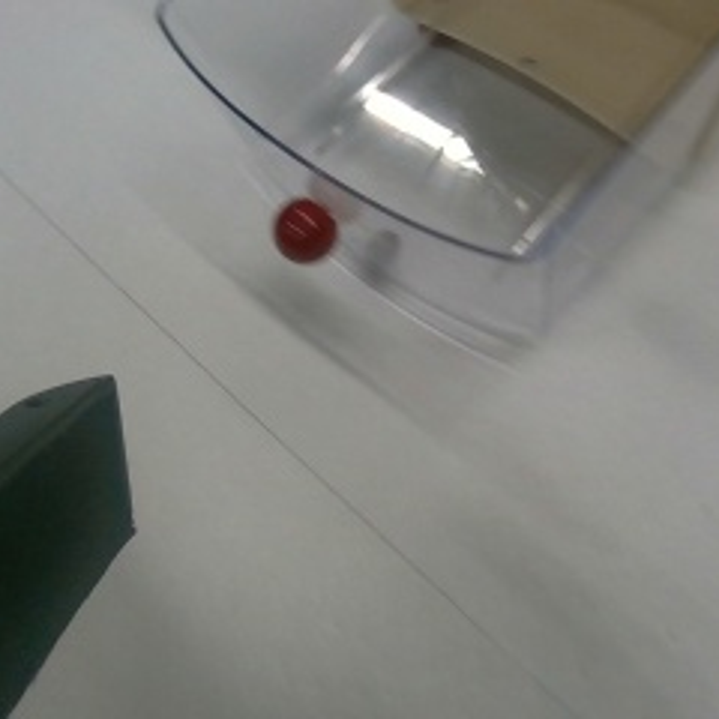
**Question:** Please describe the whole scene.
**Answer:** A shiny red ball-shaped object is next to a clear plastic container, over a pale surface with a thin line running across it. A beige object is at the top right, and a dark green gripper finger comes in from the left. The picture is a little blurry.

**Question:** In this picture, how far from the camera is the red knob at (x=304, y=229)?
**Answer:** From where the picture was taken, the red knob at (x=304, y=229) is about 16.3 cm away.

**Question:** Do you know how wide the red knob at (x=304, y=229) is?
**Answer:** For the red knob at (x=304, y=229), the width is 1.6 cm.

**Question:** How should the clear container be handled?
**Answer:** Gently, without squeezing it hard.

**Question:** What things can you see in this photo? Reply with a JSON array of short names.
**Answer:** ["red ball-shaped object", "clear plastic container", "beige object", "dark green gripper finger", "white surface"]

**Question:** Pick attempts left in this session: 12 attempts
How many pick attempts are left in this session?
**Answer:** 12 attempts

